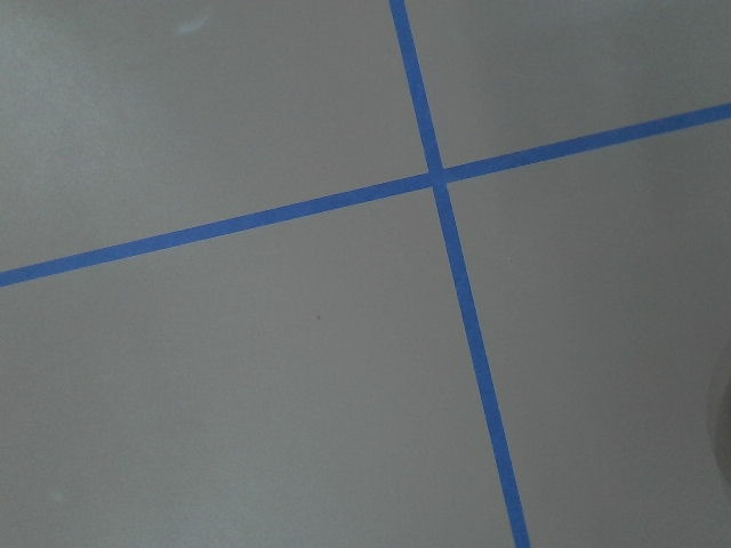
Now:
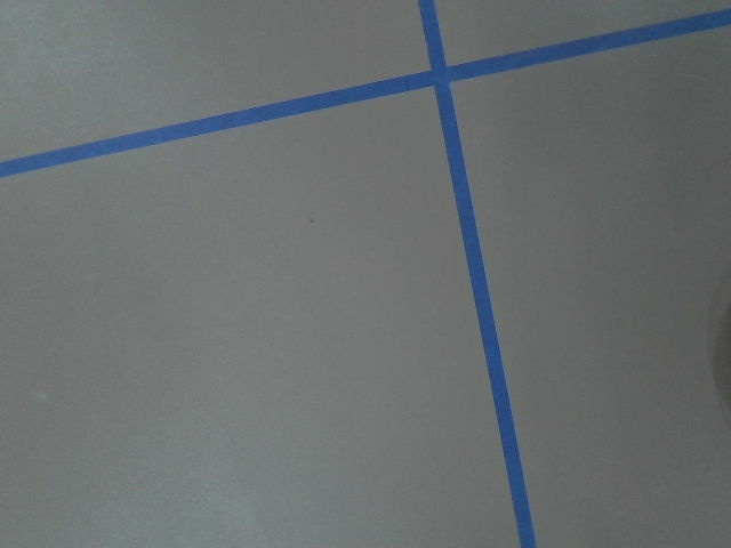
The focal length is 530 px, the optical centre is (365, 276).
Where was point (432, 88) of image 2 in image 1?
[430, 189]
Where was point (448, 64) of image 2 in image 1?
[445, 166]
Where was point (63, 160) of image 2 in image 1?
[78, 265]
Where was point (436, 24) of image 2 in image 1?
[432, 129]
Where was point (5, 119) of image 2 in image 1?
[21, 227]
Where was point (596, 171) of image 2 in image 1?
[591, 263]
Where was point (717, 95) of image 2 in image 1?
[702, 188]
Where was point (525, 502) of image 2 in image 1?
out of view
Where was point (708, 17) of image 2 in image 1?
[689, 116]
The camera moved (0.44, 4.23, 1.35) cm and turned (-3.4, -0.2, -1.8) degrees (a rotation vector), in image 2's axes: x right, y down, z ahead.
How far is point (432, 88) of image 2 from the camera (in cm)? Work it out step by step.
Same point in image 1: (430, 189)
Lens distortion: small
Without the rotation = (430, 189) rotated by (3.4, 0.2, 1.8) degrees = (436, 158)
Shift in y = 158 - 88 = 70 px
Pixels from centre = 158 - 276 = -118 px
Depth = (focal length * move down - pixels from centre * move ahead) / shift = (530 * 4.23 - (-118) * 1.35) / 70 = (2241.9 - (-159.3)) / 70 = 2401.2 / 70 = 34.3 cm
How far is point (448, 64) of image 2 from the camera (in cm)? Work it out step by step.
Same point in image 1: (445, 166)
Lens distortion: small
Without the rotation = (445, 166) rotated by (3.4, 0.2, 1.8) degrees = (452, 135)
Shift in y = 135 - 64 = 71 px
Pixels from centre = 135 - 276 = -141 px
Depth = (focal length * move down - pixels from centre * move ahead) / shift = (530 * 4.23 - (-141) * 1.35) / 71 = (2241.9 - (-190.35)) / 71 = 2432.25 / 71 = 34.3 cm
